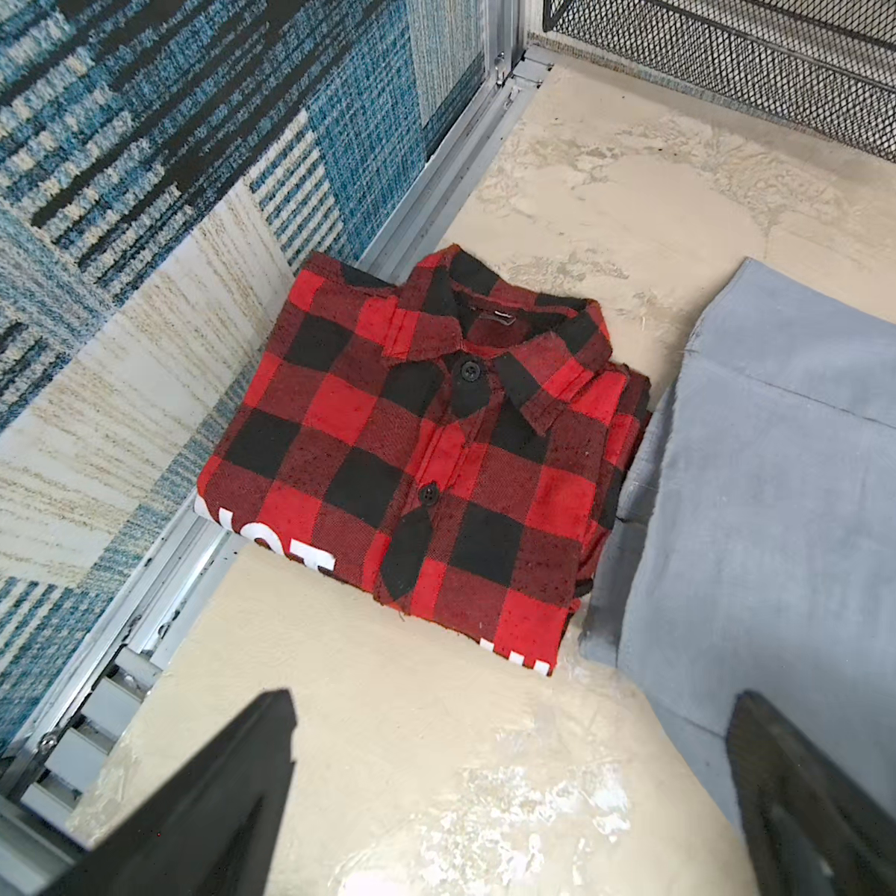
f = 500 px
How far back from the lens is the red-and-black plaid shirt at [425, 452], in meters?
About 0.320 meters
Q: lateral offset of the red-and-black plaid shirt from the end effector's fingertips. Give it in meters.
Left: 0.049 meters
